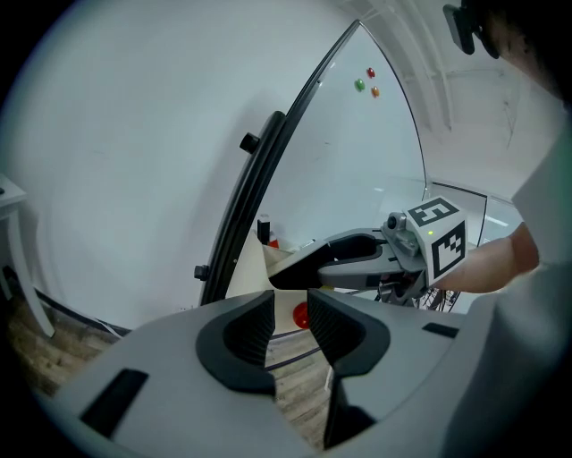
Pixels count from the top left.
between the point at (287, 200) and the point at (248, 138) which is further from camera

The point at (287, 200).

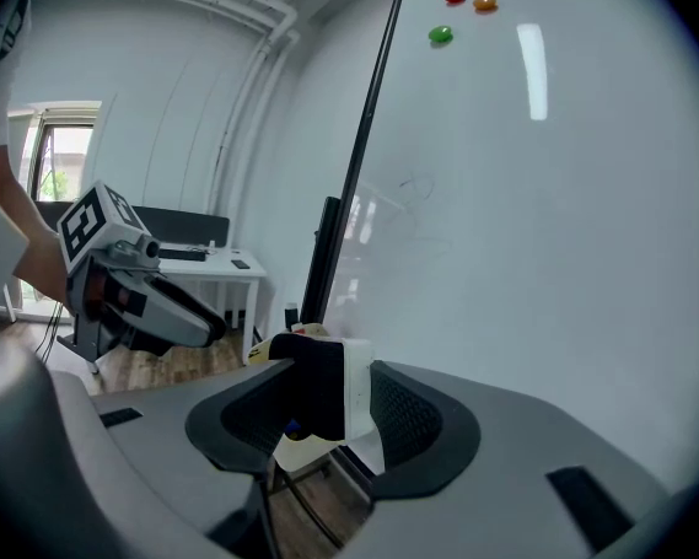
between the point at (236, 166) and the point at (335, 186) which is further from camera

The point at (236, 166).

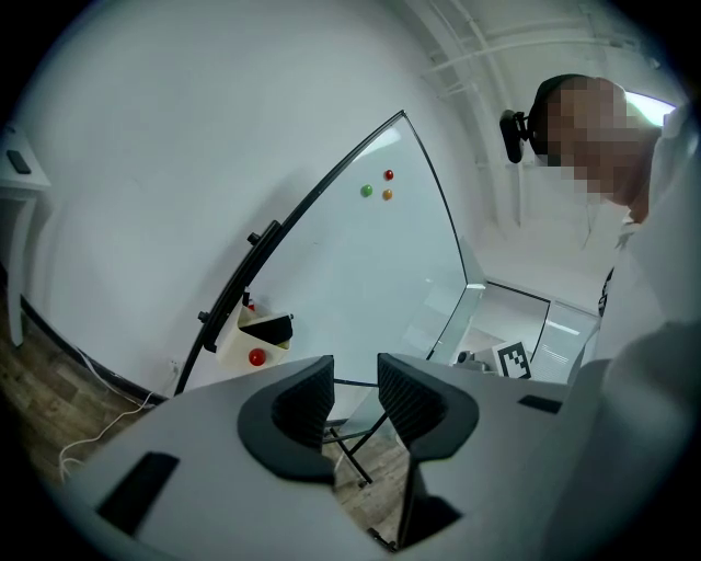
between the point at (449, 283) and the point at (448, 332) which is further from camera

The point at (448, 332).

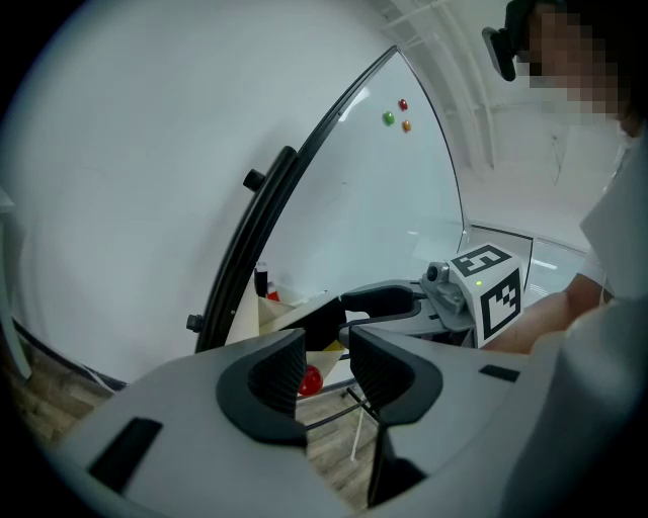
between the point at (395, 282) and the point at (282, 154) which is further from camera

The point at (395, 282).

